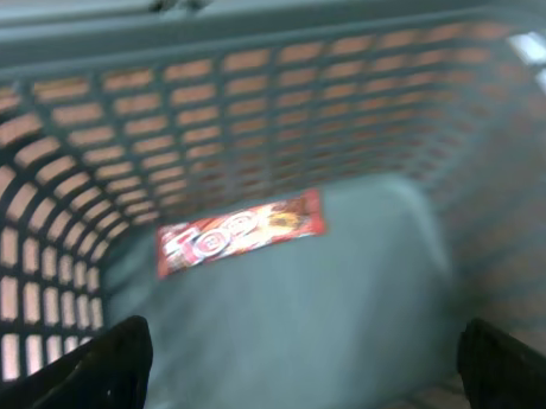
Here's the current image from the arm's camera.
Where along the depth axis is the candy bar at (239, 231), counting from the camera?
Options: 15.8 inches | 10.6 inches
15.8 inches
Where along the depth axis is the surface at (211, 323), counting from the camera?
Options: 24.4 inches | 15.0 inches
15.0 inches
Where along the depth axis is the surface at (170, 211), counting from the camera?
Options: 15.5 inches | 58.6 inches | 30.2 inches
15.5 inches
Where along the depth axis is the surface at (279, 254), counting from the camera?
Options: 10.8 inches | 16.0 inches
16.0 inches
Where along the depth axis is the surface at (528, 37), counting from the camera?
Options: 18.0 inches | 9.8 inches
9.8 inches
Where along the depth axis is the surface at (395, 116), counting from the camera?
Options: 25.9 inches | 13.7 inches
13.7 inches
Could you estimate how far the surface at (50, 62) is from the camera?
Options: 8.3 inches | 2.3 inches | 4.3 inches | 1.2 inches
8.3 inches
